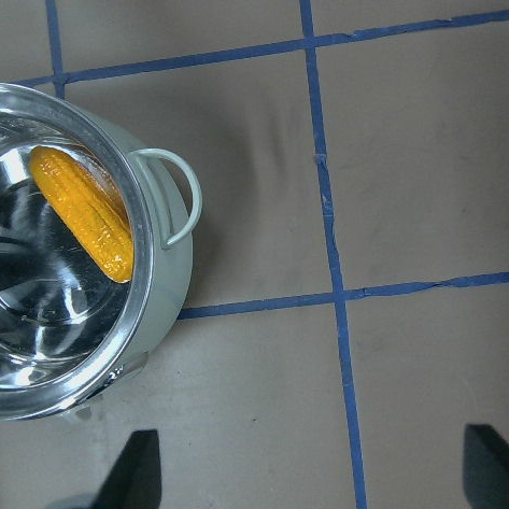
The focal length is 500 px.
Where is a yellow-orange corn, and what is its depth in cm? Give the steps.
Location: (84, 211)
Endpoints: (66, 226), (108, 194)
Span in pixels = √((108 - 66)² + (226 - 194)²) = 53 px
Physical span ≈ 4.3 cm
Depth = focal length · physical span / span in pixels = 500 · 4.3 / 53 = 40.6 cm
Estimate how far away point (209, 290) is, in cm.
47.5
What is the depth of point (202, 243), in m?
0.475
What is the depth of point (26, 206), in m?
0.452
